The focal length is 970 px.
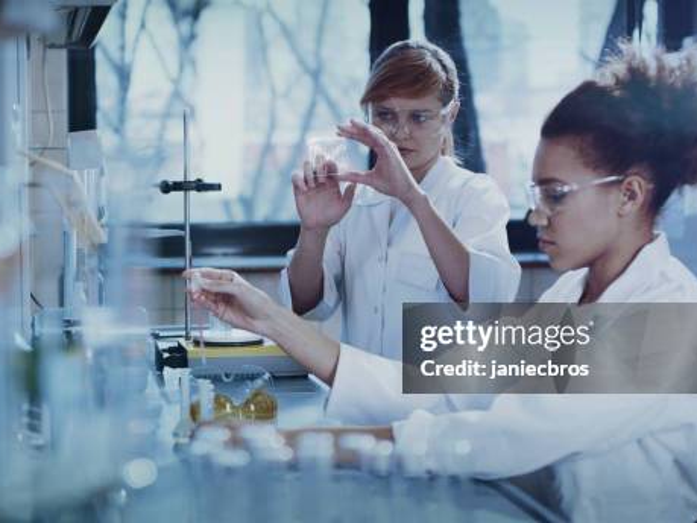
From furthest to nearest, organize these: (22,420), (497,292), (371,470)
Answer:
(497,292) → (371,470) → (22,420)

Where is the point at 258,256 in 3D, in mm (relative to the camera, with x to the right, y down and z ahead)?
(-165, -10, 1778)

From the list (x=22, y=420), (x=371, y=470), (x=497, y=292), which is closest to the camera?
(x=22, y=420)

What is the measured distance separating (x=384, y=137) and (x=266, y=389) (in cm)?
49

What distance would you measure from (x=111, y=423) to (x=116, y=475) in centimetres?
7

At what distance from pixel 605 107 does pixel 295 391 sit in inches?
28.2

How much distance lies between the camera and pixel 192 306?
1651 mm

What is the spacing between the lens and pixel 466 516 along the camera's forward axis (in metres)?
1.27

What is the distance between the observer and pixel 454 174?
175 centimetres

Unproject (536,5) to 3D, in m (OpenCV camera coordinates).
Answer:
(0.36, -0.49, 1.88)

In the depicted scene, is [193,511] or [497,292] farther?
[497,292]

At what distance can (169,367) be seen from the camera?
165 centimetres

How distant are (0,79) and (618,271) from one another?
981 millimetres

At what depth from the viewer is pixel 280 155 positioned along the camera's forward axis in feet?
5.82

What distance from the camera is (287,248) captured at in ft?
5.86

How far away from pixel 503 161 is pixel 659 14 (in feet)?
1.37

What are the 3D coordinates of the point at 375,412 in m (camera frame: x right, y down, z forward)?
(0.04, 0.25, 1.58)

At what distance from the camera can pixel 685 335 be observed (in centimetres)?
165

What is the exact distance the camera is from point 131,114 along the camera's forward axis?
1.79 meters

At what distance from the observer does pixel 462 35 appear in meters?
1.93

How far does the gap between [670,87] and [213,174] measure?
2.71ft

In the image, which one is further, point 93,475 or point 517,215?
point 517,215
